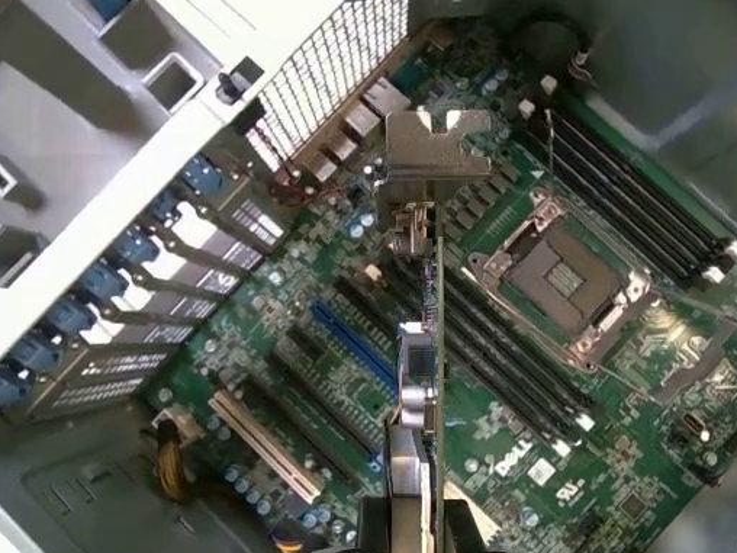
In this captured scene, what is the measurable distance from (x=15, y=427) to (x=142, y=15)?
10.30 inches

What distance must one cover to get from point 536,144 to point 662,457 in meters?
0.202

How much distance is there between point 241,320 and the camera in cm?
35.8

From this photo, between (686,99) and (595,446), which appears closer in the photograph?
(686,99)

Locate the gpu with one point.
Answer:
[417, 356]

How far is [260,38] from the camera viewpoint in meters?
0.215

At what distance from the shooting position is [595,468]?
13.02 inches

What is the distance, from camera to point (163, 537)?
264 millimetres

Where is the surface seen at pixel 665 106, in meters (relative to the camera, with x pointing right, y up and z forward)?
(0.160, 0.091, 0.309)

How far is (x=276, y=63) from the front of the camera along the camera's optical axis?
0.214 meters

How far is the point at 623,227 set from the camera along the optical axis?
1.134 feet

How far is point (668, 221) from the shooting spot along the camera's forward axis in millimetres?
345

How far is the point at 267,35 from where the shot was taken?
0.215m

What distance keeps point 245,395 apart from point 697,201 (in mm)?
300

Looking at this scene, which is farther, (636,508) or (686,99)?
(636,508)

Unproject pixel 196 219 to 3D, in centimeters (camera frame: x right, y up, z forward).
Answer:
(-7.6, 2.5, 25.4)

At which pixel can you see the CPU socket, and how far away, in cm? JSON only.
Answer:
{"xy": [559, 276], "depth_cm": 34.8}

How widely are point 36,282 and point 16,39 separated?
0.516 ft

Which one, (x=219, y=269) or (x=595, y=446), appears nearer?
(x=219, y=269)
